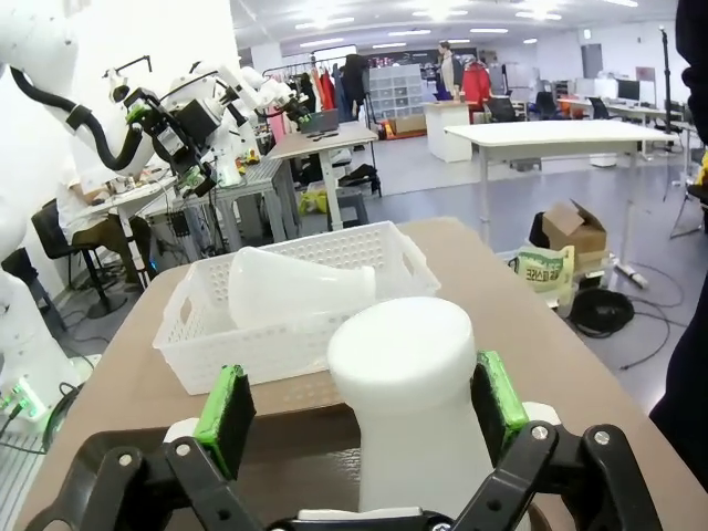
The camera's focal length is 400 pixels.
1. The spot at (516, 81) closer than 4.4 meters to the lens? Return a boolean.
False
2. So how far away from us is the spot at (373, 393) in this picture?
0.120 meters.
3. Say whether the spot at (201, 90) sits closer to the lens than the spot at (202, 378) does. Return a boolean.
False
4. If I'm looking through this camera, how far away is the spot at (239, 239)?
2.299 meters.
5. Checking: how far is the spot at (561, 412) from the spot at (373, 393)?
0.257 meters.
6. How far off is the spot at (337, 446) from whoever took this picture?
0.306 meters.
